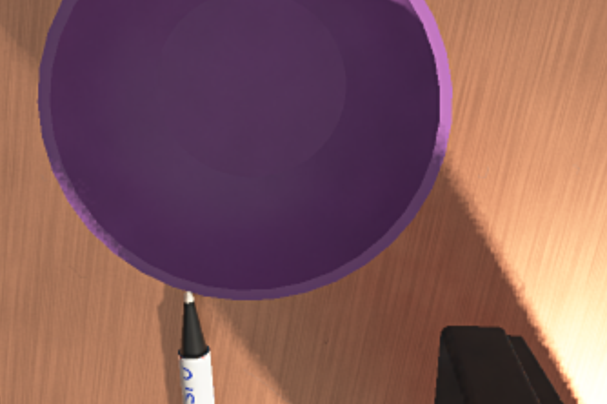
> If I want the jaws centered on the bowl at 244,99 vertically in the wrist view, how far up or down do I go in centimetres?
1.3 centimetres up
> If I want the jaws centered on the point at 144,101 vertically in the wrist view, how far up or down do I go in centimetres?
1.3 centimetres up
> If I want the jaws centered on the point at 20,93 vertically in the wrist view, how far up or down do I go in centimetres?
1.4 centimetres up
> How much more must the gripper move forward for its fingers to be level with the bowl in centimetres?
11.9 centimetres
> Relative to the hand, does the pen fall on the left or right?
Left
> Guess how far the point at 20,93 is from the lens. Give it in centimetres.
21.9 centimetres
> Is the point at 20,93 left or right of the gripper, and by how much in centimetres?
7.0 centimetres left
